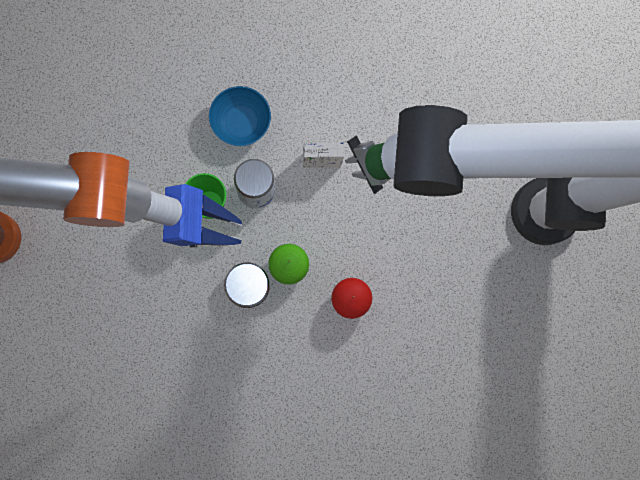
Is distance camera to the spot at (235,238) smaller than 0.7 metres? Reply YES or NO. NO
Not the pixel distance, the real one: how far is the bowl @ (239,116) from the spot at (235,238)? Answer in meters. That's roughly 0.4 metres.
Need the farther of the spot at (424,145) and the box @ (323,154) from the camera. My answer is the box @ (323,154).
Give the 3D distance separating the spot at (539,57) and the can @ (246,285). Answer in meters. My estimate is 0.8 metres.
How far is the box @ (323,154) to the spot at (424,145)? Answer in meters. It's about 0.4 metres.
